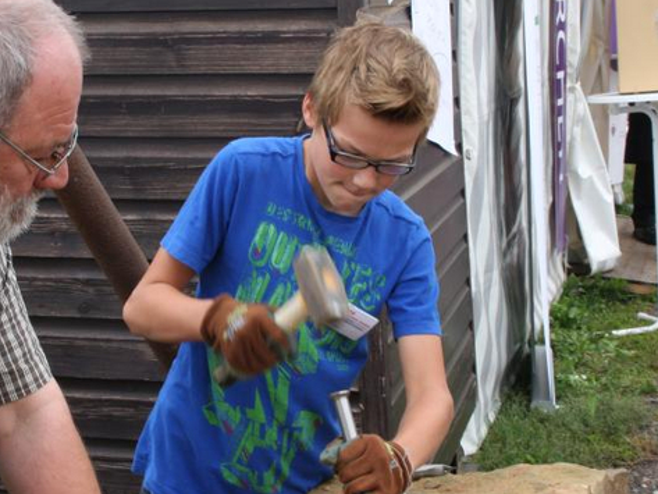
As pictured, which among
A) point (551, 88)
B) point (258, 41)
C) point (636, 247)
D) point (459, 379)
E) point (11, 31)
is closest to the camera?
point (11, 31)

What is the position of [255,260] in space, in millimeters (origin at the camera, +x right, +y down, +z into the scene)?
(-156, 29, 2491)

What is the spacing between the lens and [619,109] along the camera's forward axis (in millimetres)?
8594

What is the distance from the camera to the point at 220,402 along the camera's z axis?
258cm

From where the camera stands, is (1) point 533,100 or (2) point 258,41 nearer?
(2) point 258,41

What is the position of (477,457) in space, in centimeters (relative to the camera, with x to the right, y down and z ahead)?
(69, 97, 549)

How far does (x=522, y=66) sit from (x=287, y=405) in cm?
462

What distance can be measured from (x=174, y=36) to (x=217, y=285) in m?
1.51

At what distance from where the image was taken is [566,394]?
6.63 metres

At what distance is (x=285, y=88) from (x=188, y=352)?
1371mm

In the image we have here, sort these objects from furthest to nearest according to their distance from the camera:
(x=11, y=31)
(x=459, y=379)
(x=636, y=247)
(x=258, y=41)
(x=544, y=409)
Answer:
(x=636, y=247) > (x=544, y=409) > (x=459, y=379) > (x=258, y=41) > (x=11, y=31)

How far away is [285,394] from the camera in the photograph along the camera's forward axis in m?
2.56

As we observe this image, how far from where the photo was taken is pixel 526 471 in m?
3.04

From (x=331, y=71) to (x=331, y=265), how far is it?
455 mm

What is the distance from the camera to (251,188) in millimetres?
2490

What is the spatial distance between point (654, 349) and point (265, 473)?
17.3ft

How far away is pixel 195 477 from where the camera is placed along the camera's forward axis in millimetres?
2618

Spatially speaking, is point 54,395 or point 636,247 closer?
point 54,395

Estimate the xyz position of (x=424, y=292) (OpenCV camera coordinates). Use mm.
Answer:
(208, 100, 2579)

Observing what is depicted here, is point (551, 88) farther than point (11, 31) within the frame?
Yes

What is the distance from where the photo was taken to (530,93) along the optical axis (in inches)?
224

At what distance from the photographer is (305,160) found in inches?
100

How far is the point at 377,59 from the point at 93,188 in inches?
31.6
